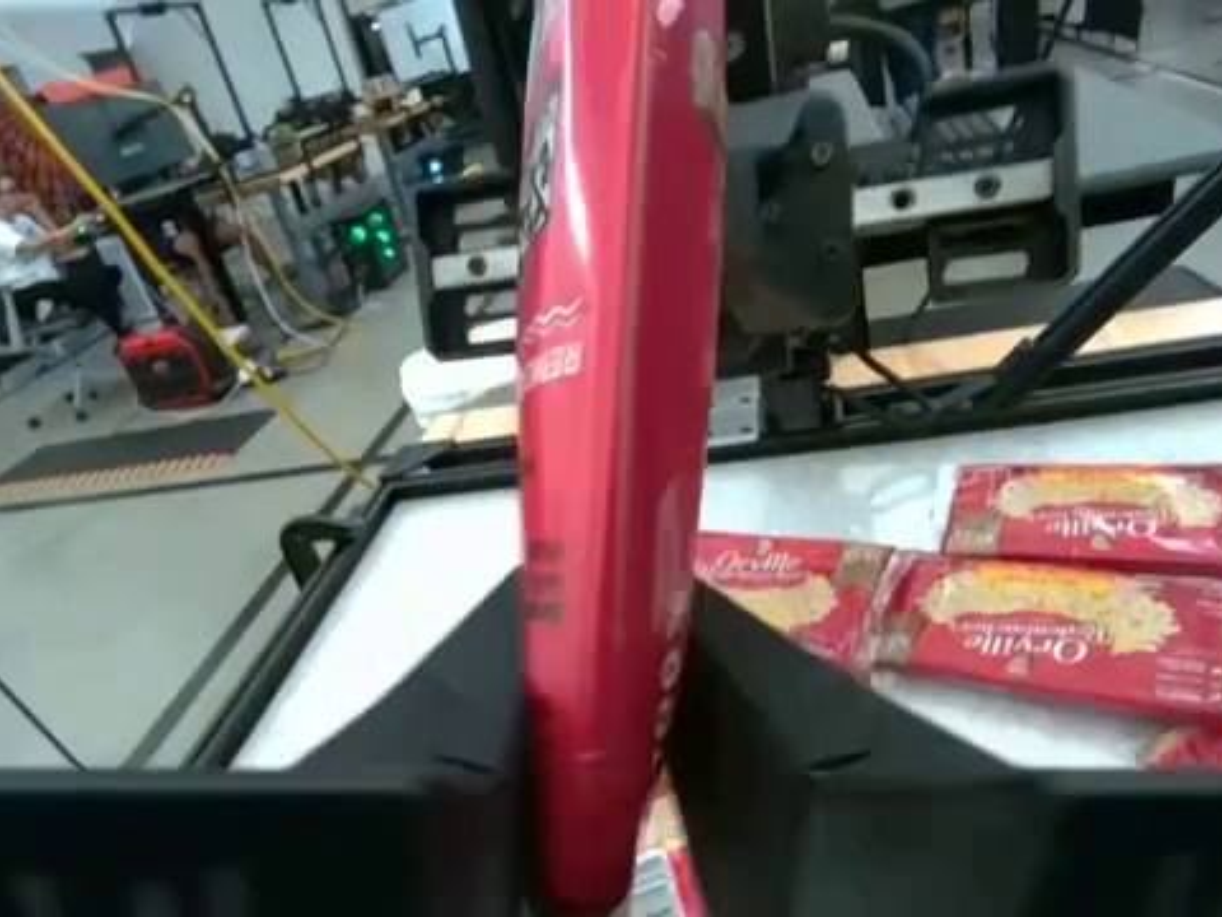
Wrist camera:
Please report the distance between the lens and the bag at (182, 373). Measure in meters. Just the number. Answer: 4.14
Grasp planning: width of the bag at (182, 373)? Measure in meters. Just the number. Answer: 0.51
